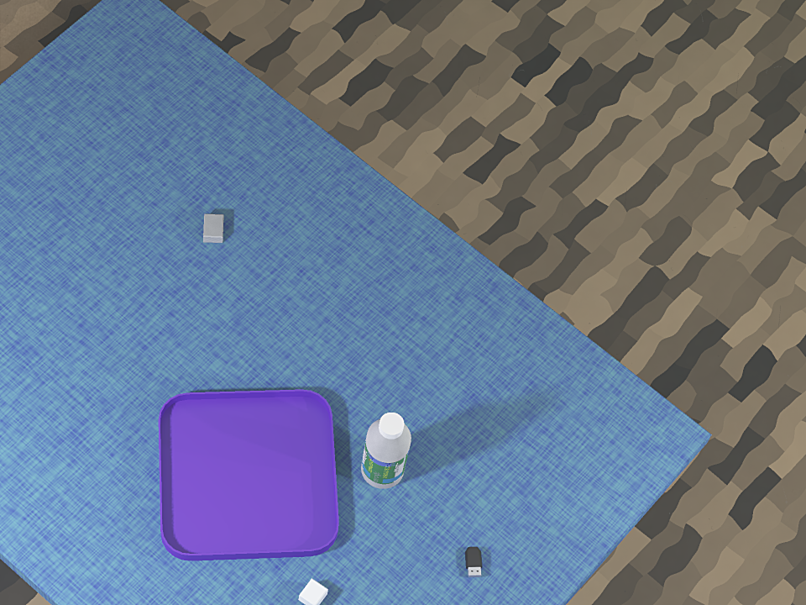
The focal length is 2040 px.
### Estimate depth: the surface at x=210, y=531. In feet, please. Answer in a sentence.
The distance from the camera to the surface at x=210, y=531 is 8.4 ft.

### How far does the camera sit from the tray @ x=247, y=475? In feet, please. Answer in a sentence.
From the viewpoint of this photo, the tray @ x=247, y=475 is 8.5 ft away.

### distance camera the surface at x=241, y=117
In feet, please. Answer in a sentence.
The picture puts the surface at x=241, y=117 at a depth of 9.3 ft.

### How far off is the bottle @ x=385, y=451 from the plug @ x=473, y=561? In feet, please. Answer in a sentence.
Taking depth into account, the plug @ x=473, y=561 and the bottle @ x=385, y=451 are 0.6 ft apart.

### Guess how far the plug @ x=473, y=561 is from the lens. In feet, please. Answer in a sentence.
The camera is separated from the plug @ x=473, y=561 by 8.4 ft.

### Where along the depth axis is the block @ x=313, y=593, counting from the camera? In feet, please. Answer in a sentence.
Looking through the camera, the block @ x=313, y=593 is about 8.2 ft away.

